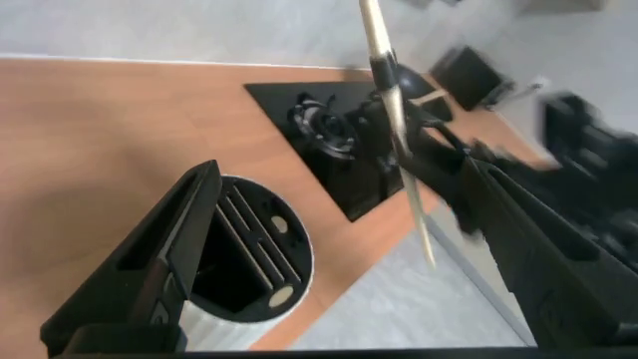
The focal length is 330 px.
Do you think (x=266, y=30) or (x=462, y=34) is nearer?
(x=266, y=30)

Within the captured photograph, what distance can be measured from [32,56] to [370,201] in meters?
0.645

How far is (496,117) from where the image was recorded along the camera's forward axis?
1842 millimetres

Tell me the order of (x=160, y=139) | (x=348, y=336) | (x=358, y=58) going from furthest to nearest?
(x=348, y=336) → (x=358, y=58) → (x=160, y=139)

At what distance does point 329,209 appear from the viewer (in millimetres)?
660

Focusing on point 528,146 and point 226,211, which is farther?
point 528,146

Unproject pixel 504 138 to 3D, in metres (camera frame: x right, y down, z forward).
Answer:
(0.979, -0.237, 1.694)

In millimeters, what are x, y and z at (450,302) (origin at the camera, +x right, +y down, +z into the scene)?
(819, 740, 2008)

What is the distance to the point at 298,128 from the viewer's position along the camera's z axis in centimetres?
73.2

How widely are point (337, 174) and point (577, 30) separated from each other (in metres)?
1.773

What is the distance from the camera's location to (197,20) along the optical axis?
0.601m

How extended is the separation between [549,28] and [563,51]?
0.143 meters

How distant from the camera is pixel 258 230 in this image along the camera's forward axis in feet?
0.993

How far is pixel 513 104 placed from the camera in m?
1.866

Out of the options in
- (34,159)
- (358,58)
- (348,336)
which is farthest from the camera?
(348,336)

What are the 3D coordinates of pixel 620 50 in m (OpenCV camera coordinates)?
(1.486, -0.653, 1.581)

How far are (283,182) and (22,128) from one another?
39.4 cm

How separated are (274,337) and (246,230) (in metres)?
0.216

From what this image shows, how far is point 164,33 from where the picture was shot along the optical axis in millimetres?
584

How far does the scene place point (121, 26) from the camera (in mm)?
532

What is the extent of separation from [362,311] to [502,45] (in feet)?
5.476

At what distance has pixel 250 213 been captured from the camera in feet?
1.019
